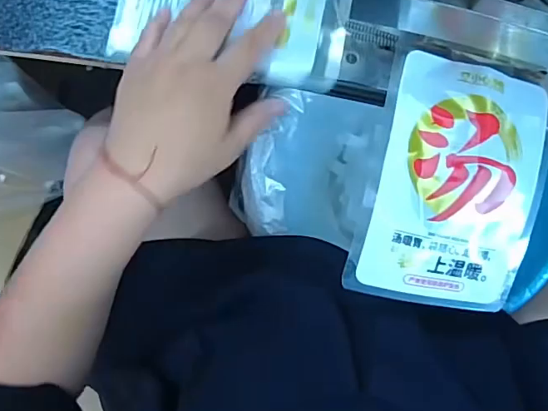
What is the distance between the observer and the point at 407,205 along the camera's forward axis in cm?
33.0

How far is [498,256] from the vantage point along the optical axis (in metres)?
0.338

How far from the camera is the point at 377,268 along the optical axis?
1.103 feet

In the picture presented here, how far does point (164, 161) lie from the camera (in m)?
0.331

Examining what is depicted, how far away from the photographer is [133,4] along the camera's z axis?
38.8cm

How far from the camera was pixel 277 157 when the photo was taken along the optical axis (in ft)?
1.810

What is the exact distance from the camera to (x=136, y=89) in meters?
0.346

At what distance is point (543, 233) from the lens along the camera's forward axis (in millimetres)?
526

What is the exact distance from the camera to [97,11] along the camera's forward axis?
0.394 metres
